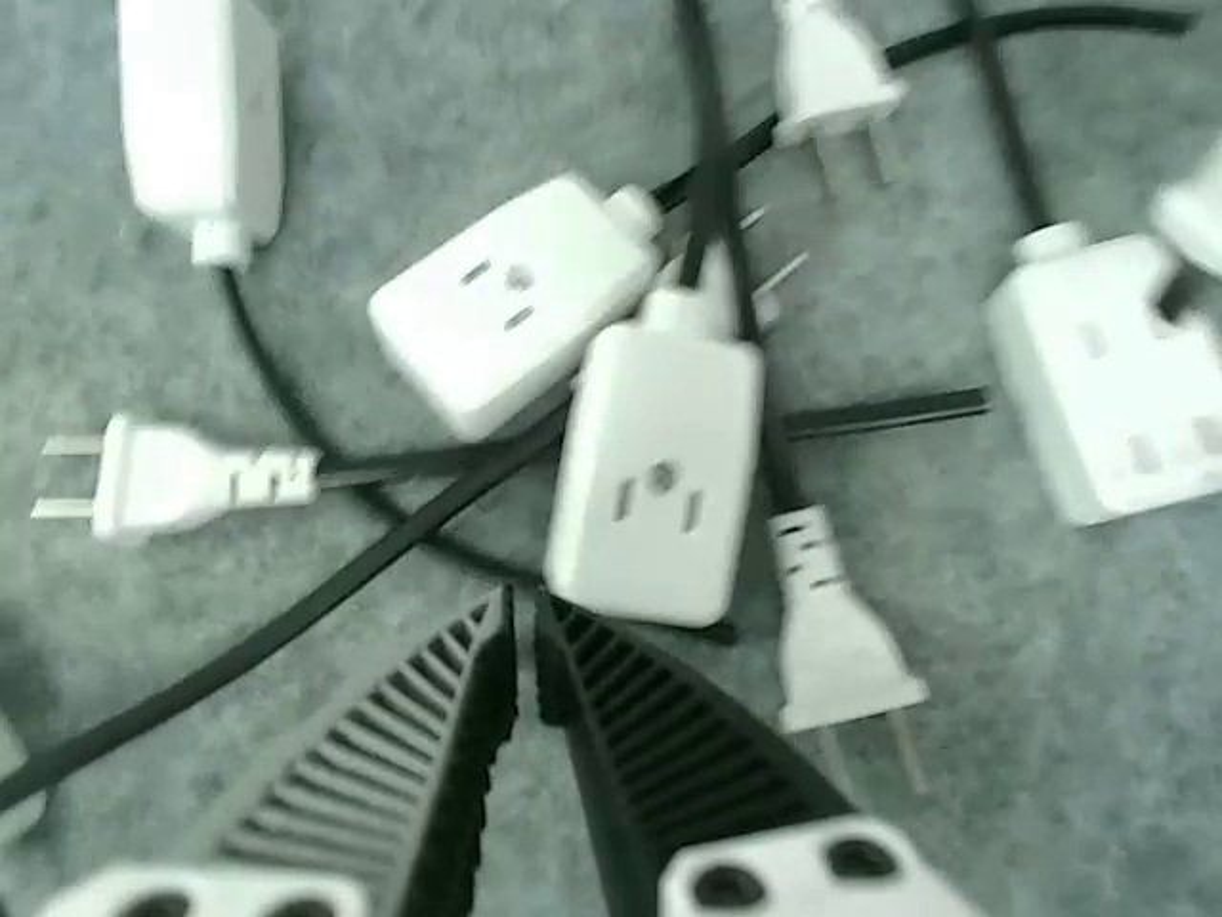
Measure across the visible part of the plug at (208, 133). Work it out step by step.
Real size ≈ 3.1 cm
Opposite edges: (122, 137), (281, 130)
Size in the image = √((281 − 122)² + (137 − 130)²) = 159 px
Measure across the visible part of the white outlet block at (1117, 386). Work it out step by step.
Real size ≈ 5.7 cm
Opposite edges: (1072, 225), (1152, 508)
Size in the image = √((1152 − 1072)² + (508 − 225)²) = 294 px
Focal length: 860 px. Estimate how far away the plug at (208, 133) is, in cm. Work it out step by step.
Depth = focal length × real size / size in the image = 860 × 3.1 / 159 = 16.8 cm
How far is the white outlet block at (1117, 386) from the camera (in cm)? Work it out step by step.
Depth = focal length × real size / size in the image = 860 × 5.7 / 294 = 16.7 cm
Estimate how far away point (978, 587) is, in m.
0.17
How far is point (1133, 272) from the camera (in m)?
0.16
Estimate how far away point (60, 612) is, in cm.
16.6
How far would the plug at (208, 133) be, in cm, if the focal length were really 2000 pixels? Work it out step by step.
Depth = focal length × real size / size in the image = 2000 × 3.1 / 159 = 39.0 cm
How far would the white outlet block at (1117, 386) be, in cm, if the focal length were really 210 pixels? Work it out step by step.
Depth = focal length × real size / size in the image = 210 × 5.7 / 294 = 4.1 cm
